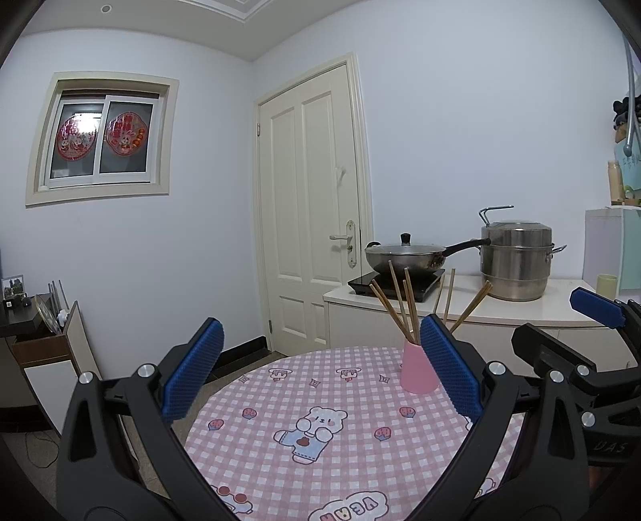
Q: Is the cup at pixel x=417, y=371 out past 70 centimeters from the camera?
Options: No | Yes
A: No
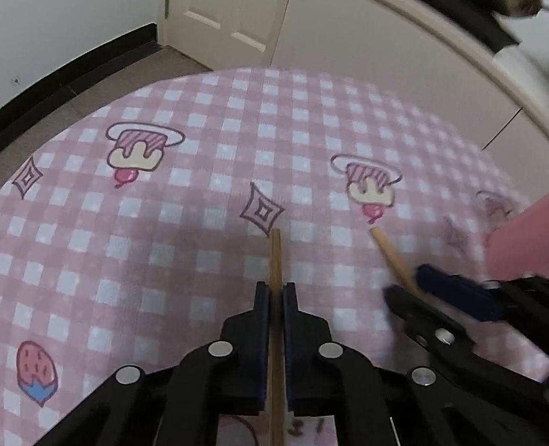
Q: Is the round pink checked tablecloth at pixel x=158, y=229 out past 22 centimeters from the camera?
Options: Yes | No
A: No
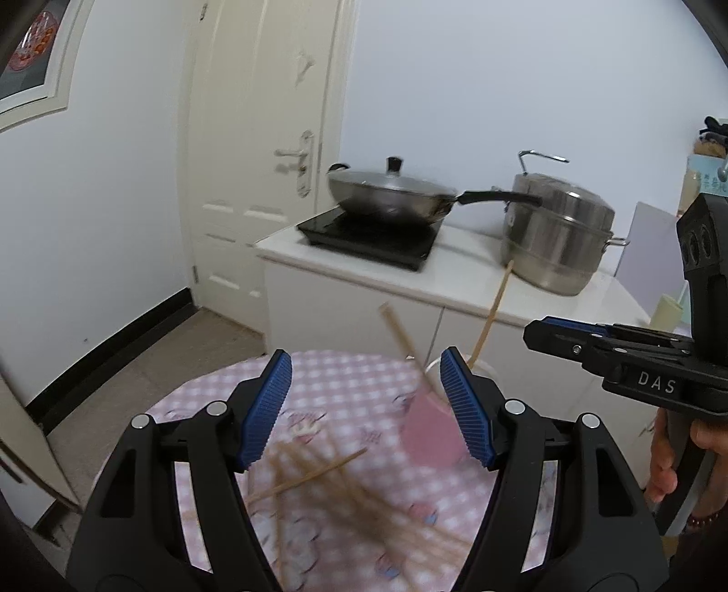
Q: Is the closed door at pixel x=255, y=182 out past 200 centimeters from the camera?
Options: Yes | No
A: No
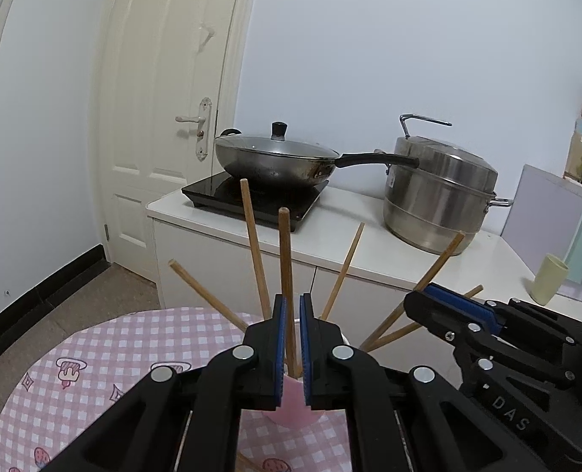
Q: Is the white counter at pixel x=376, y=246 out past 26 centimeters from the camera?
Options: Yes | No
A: Yes
